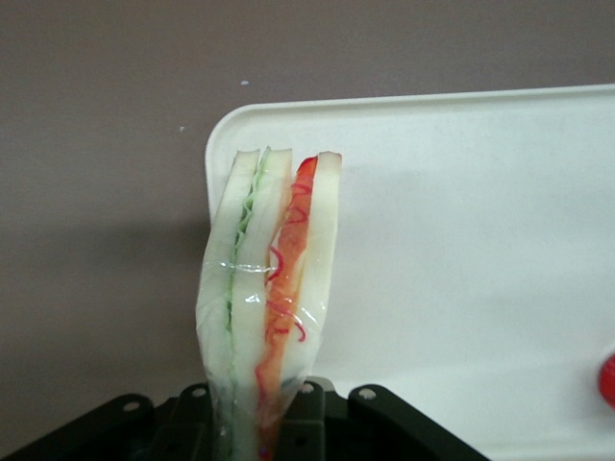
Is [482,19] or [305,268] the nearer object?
[305,268]

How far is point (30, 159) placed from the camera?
254 mm

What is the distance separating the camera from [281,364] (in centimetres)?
11.1

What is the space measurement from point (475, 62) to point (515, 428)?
0.867 feet

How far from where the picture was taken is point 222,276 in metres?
0.118

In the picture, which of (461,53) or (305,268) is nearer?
(305,268)

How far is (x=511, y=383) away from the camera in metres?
0.271

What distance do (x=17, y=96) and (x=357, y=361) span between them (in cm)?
29.5

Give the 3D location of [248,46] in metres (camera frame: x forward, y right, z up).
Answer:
(0.247, -0.041, 0.126)

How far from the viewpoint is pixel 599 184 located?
257 millimetres

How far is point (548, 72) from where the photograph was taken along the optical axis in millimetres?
250

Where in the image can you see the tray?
[461, 240]

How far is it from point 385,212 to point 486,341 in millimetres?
120

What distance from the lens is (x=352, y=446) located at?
105mm

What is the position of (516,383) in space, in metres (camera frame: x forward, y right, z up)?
(0.271, 0.151, -0.109)

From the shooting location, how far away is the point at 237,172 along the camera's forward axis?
147 mm

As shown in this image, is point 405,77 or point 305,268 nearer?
point 305,268

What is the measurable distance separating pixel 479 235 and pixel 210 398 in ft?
0.702

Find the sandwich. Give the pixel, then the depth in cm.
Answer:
[274, 279], 11.8 cm
